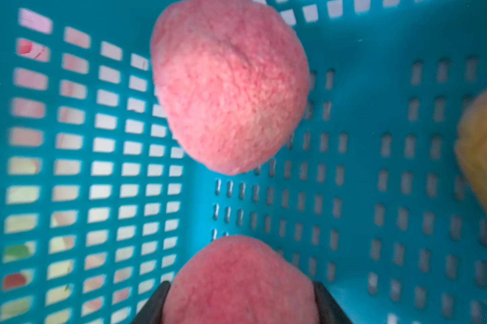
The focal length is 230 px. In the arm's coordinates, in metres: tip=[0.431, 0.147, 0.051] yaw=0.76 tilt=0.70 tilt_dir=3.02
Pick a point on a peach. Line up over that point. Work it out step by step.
Peach: pixel (239, 314)
Going straight down, the gripper lands at: (241, 294)
Error right in the image ≈ 0.013 m
Error up in the image ≈ 0.007 m (measured in the arm's xy plane; from this camera angle, the point appears below the landing spot)
Image right, in the arm's axes = (cos(yaw), sin(yaw)) = (cos(0.76), sin(0.76)) = (0.725, 0.689)
Image up, in the arm's axes = (-sin(yaw), cos(yaw)) = (-0.689, 0.725)
Move = error right · image right + error up · image up = 0.013 · (0.725, 0.689) + 0.007 · (-0.689, 0.725) = (0.005, 0.014) m
Goal = tip + move = (0.431, 0.147) + (0.005, 0.014) = (0.436, 0.161) m
Distance to move = √(0.005² + 0.014²) = 0.015 m
Already lined up (within 0.02 m)? 0.015 < 0.02, so yes
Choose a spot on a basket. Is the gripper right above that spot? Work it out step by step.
Basket: pixel (404, 210)
Going straight down, the gripper lands at: (241, 294)
Error right in the image ≈ 0.061 m
Error up in the image ≈ 0.033 m
Image right, in the arm's axes = (cos(yaw), sin(yaw)) = (cos(0.76), sin(0.76)) = (0.725, 0.689)
Image up, in the arm's axes = (-sin(yaw), cos(yaw)) = (-0.689, 0.725)
Move = error right · image right + error up · image up = 0.061 · (0.725, 0.689) + 0.033 · (-0.689, 0.725) = (0.021, 0.066) m
Goal = tip + move = (0.431, 0.147) + (0.021, 0.066) = (0.452, 0.213) m
Distance to move = √(0.021² + 0.066²) = 0.069 m
Lined up (within 0.02 m)? 0.069 ≥ 0.02, so no
